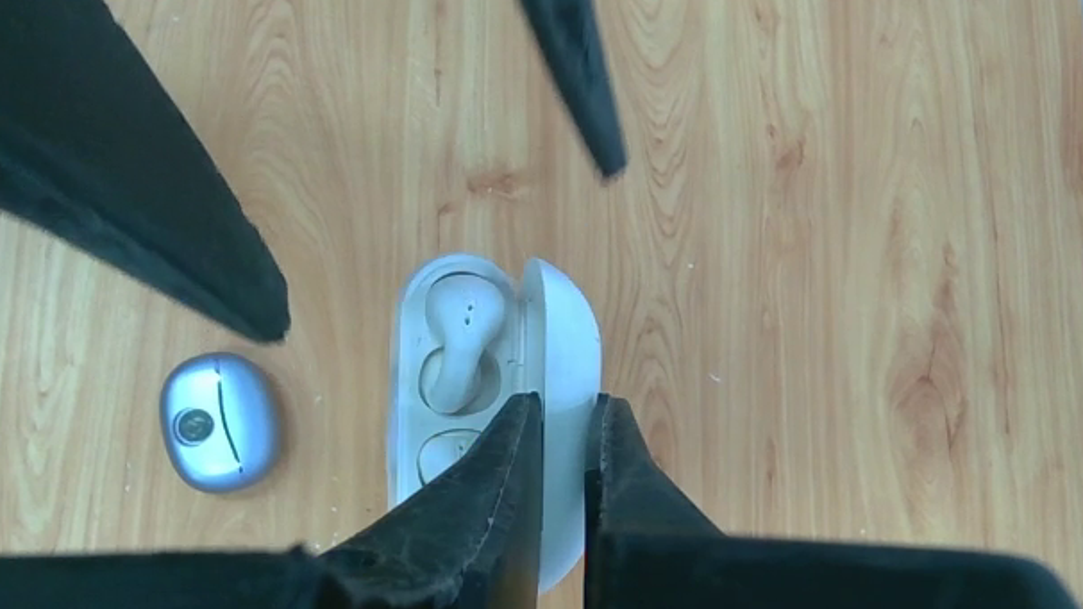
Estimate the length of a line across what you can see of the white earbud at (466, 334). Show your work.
Real span ≈ 2.4 cm
Edge pixels: (466, 274), (466, 404)
Span in pixels = 404 − 274 = 130 px
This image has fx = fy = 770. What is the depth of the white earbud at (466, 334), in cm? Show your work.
Depth = focal length × real span ÷ span in pixels = 770 × 2.4 ÷ 130 = 14.2 cm
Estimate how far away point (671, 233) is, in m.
0.44
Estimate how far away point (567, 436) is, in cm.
11.6
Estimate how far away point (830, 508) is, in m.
0.44
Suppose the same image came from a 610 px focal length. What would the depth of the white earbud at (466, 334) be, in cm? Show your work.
Depth = focal length × real span ÷ span in pixels = 610 × 2.4 ÷ 130 = 11.3 cm
